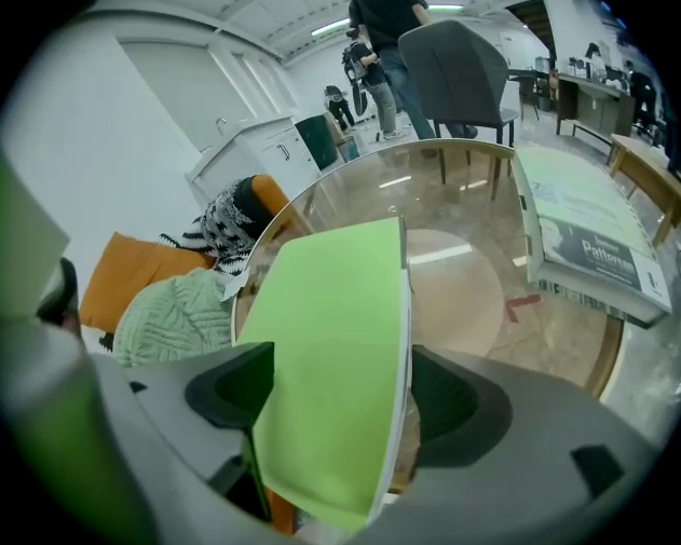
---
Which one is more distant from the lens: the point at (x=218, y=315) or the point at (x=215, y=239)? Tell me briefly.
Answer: The point at (x=215, y=239) is deeper.
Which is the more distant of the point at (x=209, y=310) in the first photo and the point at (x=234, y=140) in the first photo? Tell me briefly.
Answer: The point at (x=234, y=140) in the first photo is deeper.
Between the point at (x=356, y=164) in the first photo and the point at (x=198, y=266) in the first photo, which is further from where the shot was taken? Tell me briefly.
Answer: The point at (x=198, y=266) in the first photo, I'd say.
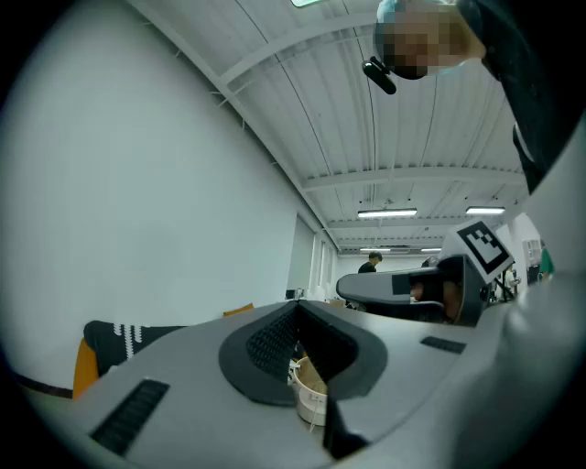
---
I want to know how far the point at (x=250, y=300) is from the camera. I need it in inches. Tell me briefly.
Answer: I'd estimate 56.0in.
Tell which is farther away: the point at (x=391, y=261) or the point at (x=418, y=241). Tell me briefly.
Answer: My answer is the point at (x=391, y=261).
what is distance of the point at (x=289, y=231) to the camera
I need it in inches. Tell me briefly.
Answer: I'd say 91.5in.
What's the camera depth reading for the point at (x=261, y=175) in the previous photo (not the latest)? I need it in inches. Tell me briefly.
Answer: Estimated at 16.5in.
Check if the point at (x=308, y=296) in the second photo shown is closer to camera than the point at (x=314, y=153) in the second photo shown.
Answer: no
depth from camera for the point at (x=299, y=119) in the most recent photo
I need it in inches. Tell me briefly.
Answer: The point at (x=299, y=119) in the most recent photo sits about 54.1in away.
